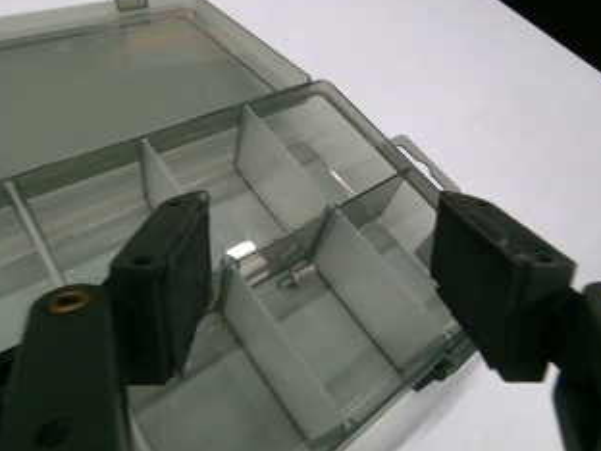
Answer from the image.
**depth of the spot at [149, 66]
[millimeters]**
241

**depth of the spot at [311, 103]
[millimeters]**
215

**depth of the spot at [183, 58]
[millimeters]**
250

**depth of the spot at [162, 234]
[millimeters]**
85

